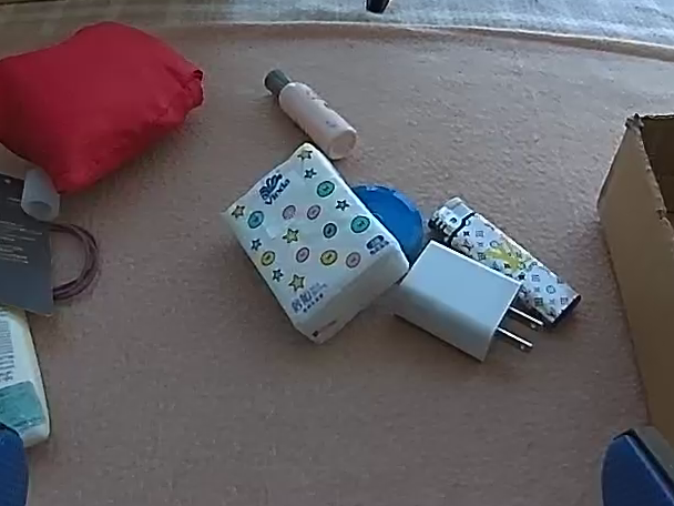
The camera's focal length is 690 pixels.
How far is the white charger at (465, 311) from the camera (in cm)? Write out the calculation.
Real size ≈ 3.7 cm
Opposite edges: (448, 342), (489, 269)
Size in the image = √((489 − 448)² + (342 − 269)²) = 84 px
Distance = focal length × real size / size in the image = 690 × 3.7 / 84 = 30.4 cm
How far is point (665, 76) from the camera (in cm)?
42.0
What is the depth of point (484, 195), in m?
0.350
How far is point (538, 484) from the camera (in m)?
0.251
